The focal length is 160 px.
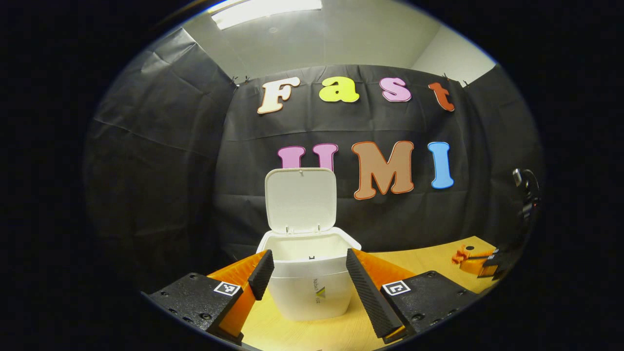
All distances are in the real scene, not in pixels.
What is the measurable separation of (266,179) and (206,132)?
60.6 centimetres

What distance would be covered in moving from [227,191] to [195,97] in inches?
24.59

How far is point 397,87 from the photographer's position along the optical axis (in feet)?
2.127

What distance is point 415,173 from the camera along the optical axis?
2.124 ft

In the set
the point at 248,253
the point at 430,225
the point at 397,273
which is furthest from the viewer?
the point at 248,253

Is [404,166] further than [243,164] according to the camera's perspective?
No

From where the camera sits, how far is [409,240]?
25.55 inches

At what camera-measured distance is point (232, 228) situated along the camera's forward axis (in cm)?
78.3

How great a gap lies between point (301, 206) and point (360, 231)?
0.474m

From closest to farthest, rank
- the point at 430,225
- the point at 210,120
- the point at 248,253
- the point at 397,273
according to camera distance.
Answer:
the point at 397,273 < the point at 430,225 < the point at 210,120 < the point at 248,253

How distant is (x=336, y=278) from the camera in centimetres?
22.3

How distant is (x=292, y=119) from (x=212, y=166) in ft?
1.771

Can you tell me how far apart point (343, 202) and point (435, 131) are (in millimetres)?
666

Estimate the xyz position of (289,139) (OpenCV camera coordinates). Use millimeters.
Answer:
(-119, -227, 789)

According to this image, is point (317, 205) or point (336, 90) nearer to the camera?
point (317, 205)

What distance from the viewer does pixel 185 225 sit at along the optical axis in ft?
1.600

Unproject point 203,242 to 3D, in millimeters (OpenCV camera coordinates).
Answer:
(-571, 390, 598)

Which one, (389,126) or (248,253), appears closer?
(389,126)

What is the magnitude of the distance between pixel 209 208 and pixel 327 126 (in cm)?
81.3

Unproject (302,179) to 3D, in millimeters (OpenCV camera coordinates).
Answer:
(-24, 8, 396)

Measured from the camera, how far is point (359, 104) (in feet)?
2.356

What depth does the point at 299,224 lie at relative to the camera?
15.75 inches

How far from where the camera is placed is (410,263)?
46.4cm
